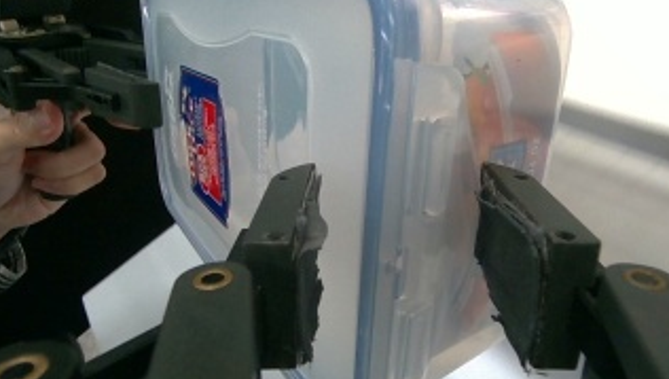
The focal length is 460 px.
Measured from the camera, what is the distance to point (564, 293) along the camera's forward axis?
0.07 m

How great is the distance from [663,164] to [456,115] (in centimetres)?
34.4

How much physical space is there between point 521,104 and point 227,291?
3.41 inches

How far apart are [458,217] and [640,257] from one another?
0.28 metres

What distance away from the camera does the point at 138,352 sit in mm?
66

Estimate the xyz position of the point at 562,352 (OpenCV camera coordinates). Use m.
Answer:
(0.037, 0.027, 0.074)

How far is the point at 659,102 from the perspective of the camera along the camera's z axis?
1.286 ft

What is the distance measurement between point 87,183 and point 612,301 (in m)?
0.32

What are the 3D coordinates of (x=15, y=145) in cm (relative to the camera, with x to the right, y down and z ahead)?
(-17.8, -2.5, 26.6)

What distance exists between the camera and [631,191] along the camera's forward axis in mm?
341

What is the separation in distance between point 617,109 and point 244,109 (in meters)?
0.38

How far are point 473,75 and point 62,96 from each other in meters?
0.21

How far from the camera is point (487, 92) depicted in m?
0.10

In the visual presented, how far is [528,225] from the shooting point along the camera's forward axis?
7.7cm

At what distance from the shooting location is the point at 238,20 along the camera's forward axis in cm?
16.2

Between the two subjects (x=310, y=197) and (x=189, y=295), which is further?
(x=310, y=197)

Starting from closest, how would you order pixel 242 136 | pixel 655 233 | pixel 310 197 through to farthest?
pixel 310 197
pixel 242 136
pixel 655 233

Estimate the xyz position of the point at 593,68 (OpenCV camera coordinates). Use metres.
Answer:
(0.267, -0.124, 0.454)

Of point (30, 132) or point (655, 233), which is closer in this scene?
point (30, 132)

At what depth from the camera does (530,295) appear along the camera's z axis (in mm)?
75

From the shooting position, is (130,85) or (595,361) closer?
(595,361)

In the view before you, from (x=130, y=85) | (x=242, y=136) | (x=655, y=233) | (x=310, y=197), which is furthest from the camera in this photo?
(x=655, y=233)

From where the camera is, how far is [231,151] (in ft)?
0.61
